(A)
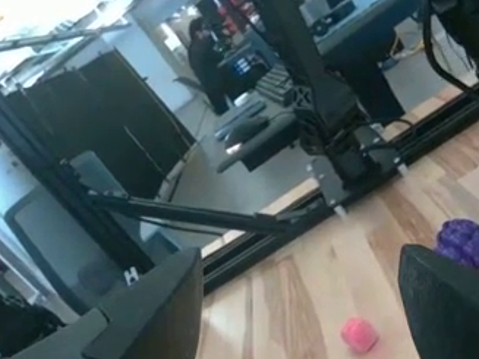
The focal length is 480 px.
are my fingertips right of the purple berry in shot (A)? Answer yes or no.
no
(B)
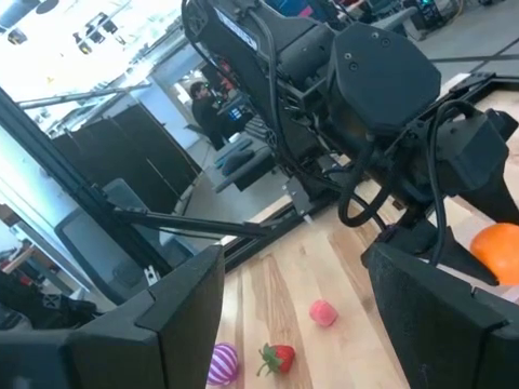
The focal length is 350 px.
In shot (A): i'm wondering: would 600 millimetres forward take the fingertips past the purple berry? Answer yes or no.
yes
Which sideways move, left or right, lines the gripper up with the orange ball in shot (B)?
right
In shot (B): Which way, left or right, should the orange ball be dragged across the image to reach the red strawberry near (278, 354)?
left
